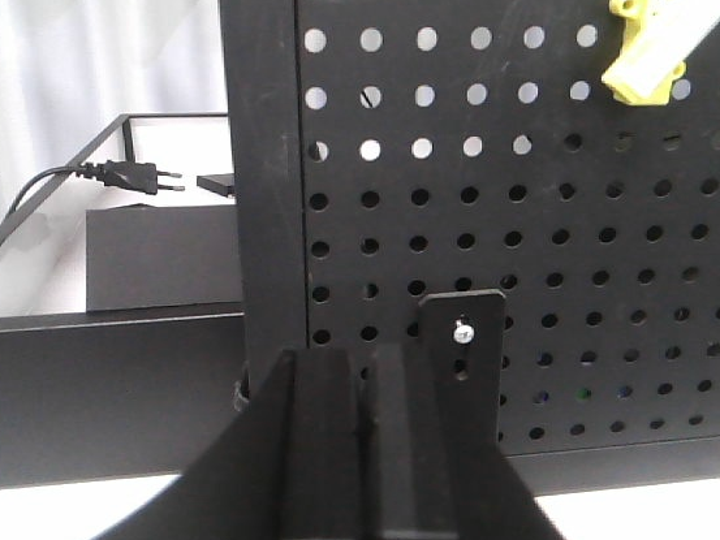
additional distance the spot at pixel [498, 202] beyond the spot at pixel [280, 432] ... 12.1cm.
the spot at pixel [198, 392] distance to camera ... 26.0cm.
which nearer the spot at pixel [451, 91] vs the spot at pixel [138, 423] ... The spot at pixel [451, 91].
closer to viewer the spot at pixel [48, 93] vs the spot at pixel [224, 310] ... The spot at pixel [224, 310].
